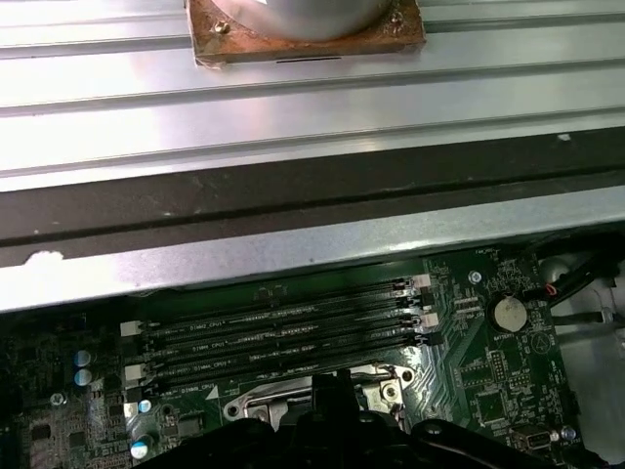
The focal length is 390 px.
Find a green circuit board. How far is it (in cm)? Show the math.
Pixel: (187, 351)
Opposite edges: (26, 411), (556, 341)
Apparent size = sqrt((556 - 26)^2 + (411 - 341)^2) = 535 px
Physical size ≈ 28.6 cm
Depth = focal length * physical size / apparent size = 390 * 28.6 / 535 = 20.8 cm
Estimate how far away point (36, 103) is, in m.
0.23
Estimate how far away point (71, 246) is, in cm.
6.0
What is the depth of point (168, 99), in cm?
24.6
